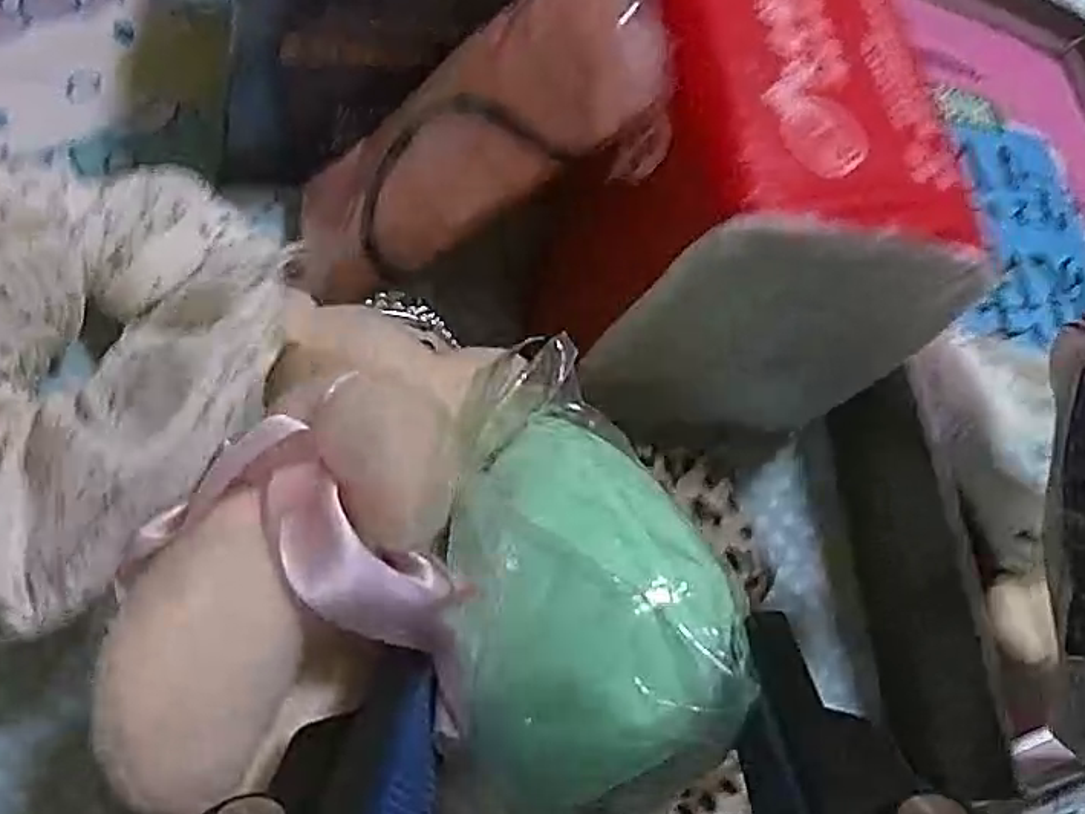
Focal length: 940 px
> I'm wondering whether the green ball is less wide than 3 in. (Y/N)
Y.
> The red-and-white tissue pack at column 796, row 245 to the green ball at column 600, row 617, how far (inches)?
About 3.1 in.
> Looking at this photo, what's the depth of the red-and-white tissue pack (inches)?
About 6.2 in.
